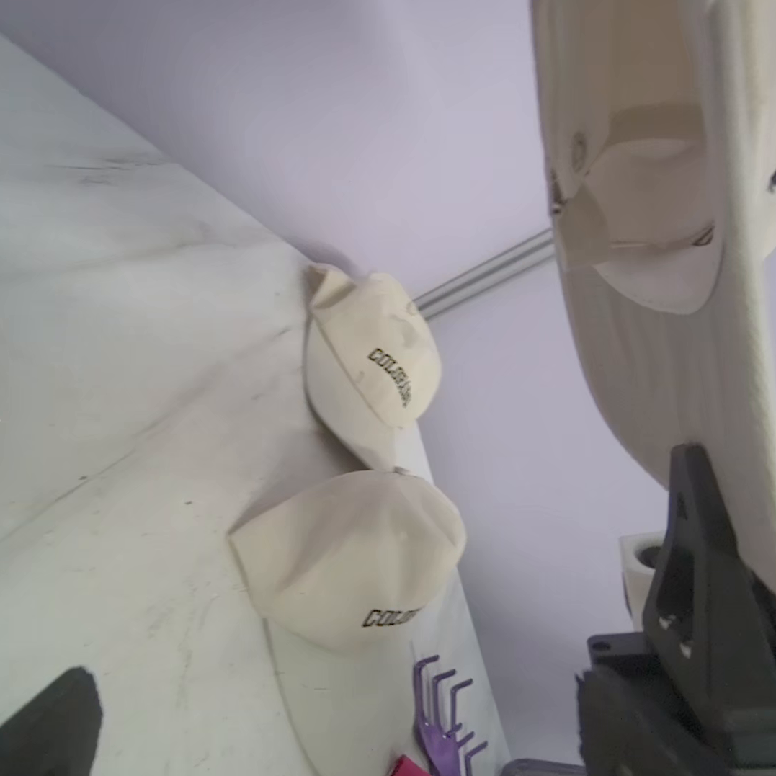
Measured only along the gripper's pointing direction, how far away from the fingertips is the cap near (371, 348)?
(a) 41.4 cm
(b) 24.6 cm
(a) 41.4 cm
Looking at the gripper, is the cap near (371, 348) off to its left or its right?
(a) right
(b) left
(a) right
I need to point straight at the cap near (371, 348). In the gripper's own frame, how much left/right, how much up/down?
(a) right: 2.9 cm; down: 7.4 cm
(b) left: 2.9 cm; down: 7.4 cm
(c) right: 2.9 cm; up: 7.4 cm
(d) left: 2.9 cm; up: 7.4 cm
(a) right: 2.9 cm; down: 7.4 cm
